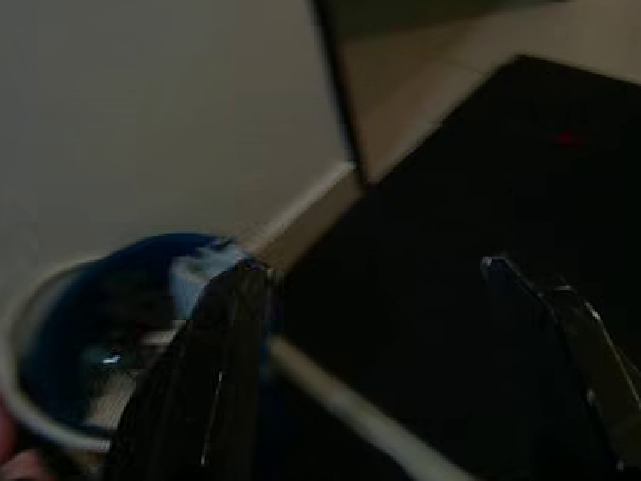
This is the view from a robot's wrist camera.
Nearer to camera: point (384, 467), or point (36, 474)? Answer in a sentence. In the comparison between point (384, 467) and point (36, 474), the closer to the camera is point (36, 474).
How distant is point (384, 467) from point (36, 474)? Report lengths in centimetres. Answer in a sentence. The estimated distance from point (384, 467) to point (36, 474) is 40.8 cm.
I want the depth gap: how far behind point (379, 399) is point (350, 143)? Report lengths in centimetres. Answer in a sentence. How much farther point (350, 143) is than point (379, 399) from the camera: 16.5 cm.
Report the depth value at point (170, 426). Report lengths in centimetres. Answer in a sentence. The depth of point (170, 426) is 7.4 cm.
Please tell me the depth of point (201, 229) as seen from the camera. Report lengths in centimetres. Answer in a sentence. In this image, the depth of point (201, 229) is roughly 91.3 cm.
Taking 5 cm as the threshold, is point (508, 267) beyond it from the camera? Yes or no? yes
